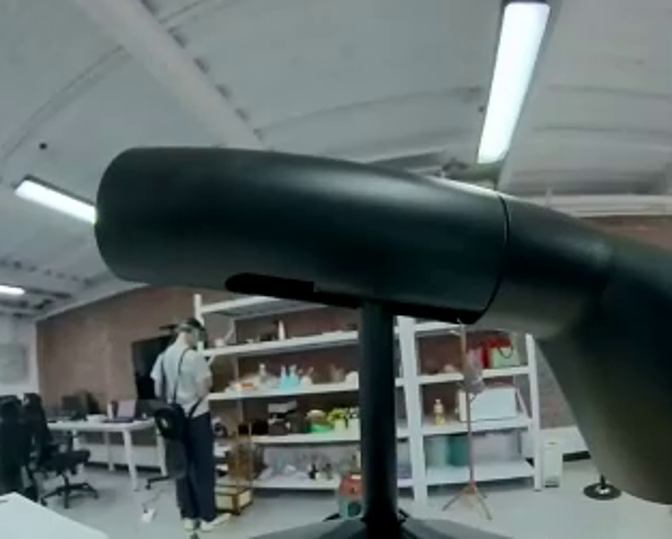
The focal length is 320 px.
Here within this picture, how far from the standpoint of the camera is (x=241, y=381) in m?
2.892

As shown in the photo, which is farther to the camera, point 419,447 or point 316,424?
point 316,424

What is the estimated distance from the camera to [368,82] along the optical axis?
202.6 centimetres

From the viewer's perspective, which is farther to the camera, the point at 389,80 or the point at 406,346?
the point at 406,346

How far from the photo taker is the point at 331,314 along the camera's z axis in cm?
326.6

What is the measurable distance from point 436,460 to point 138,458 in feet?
12.631

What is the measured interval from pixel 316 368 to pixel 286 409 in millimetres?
504

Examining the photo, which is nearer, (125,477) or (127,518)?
(127,518)

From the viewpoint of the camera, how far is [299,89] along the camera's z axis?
81.05 inches

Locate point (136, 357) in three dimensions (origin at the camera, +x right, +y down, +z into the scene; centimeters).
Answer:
(-233.4, 89.3, 338.2)

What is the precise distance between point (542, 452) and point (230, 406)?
306.4cm

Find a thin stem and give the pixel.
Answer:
(378,525)

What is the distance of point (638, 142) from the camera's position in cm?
210.3

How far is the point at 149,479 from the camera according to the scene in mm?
2846

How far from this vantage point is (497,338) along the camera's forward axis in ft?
8.551

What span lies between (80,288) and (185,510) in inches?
158.66

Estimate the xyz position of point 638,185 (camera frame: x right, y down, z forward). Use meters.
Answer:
(3.200, -1.154, 2.741)

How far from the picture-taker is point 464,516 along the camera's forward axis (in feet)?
5.361
